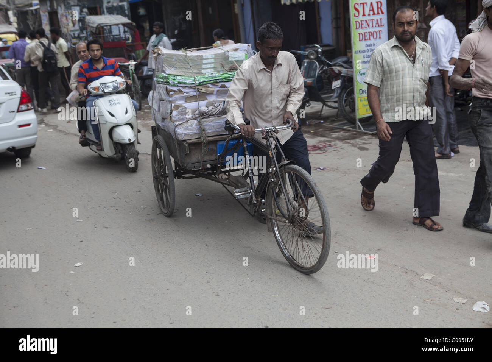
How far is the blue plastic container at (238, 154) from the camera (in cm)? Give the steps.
Edges: (216, 154), (252, 154)
Real size ≈ 32.3 cm
Size in pixels = 252 - 216 = 36 px
Focal length ≈ 530 px
Depth = focal length × real size / size in pixels = 530 × 32.3 / 36 = 475.5 cm
